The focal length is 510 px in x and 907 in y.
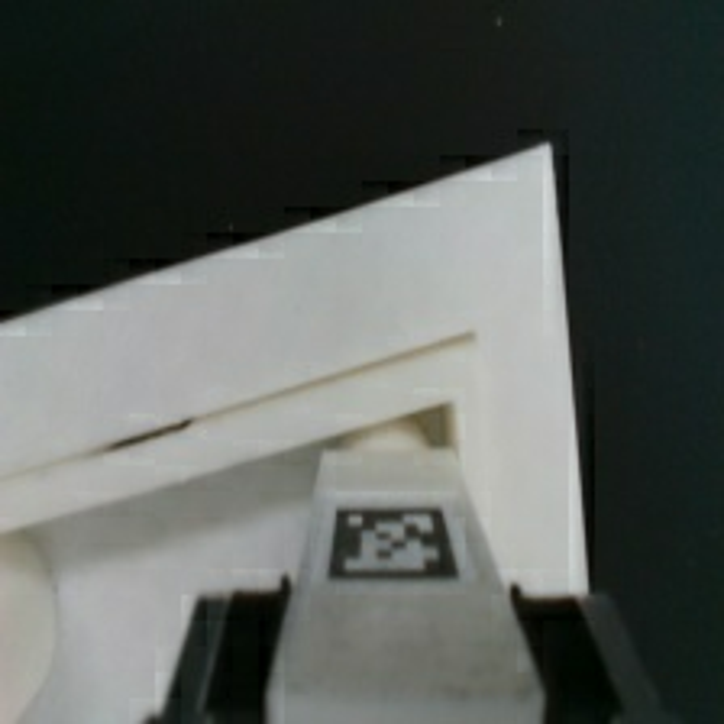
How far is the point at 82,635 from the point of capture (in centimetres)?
15.1

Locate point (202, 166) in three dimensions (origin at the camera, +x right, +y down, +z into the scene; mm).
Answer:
(-46, -30, 142)

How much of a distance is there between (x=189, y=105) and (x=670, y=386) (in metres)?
0.14

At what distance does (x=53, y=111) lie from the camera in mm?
141

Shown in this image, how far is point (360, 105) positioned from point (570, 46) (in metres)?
0.06

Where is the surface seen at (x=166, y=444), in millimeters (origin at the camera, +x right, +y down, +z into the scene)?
(-46, 11, 117)

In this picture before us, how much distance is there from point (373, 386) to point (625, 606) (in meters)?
0.09

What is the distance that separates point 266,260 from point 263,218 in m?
0.03

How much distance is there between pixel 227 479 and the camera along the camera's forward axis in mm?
145

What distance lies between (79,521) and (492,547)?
116 millimetres

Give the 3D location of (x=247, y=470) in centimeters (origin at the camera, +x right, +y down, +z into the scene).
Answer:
(-3.4, 1.8, 14.5)

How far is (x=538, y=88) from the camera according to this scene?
0.454 feet

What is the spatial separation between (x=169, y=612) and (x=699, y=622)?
154mm

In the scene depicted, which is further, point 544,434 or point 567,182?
point 567,182

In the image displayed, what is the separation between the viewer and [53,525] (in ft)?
0.49

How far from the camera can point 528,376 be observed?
115 millimetres

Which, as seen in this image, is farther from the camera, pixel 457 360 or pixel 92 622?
pixel 92 622

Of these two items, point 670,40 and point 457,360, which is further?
point 670,40

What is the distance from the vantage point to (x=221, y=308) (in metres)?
0.12

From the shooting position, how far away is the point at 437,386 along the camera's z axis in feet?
0.38

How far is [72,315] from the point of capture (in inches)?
4.59
